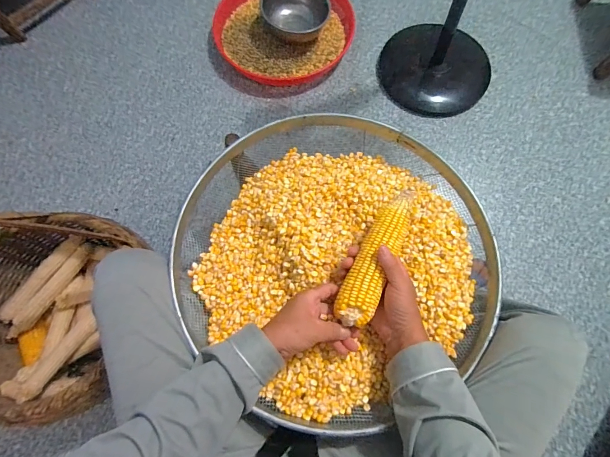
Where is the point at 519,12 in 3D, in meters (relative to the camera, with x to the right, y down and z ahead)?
(0.757, -0.763, 1.163)

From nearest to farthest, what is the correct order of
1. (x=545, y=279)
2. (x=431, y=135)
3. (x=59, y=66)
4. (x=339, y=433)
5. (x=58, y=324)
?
(x=339, y=433) → (x=58, y=324) → (x=545, y=279) → (x=431, y=135) → (x=59, y=66)

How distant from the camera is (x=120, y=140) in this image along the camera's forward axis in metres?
1.045

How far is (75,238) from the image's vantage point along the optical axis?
74.8 centimetres

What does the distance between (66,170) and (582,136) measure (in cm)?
159.0

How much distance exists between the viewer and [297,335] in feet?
1.363

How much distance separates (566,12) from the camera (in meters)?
1.159

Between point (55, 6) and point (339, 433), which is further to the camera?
point (55, 6)

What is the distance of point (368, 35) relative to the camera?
1.144 metres

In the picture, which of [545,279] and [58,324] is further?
[545,279]

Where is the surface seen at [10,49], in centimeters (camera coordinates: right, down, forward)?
(-102.5, -62.3, 114.5)

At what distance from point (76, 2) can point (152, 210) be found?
89.4cm

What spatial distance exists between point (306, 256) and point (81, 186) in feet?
2.830

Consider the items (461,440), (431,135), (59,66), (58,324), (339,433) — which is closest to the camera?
(461,440)

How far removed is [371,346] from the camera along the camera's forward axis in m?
0.489

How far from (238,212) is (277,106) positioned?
0.615 m

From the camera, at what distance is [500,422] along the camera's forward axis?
0.396 m

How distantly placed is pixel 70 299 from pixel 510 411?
2.719 ft

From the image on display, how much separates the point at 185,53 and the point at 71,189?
58.4 cm

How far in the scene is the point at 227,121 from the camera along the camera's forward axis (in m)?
1.065

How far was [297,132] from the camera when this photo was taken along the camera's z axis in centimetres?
103.0

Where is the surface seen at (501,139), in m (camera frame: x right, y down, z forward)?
(0.609, -0.275, 1.021)

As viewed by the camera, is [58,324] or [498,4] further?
[498,4]
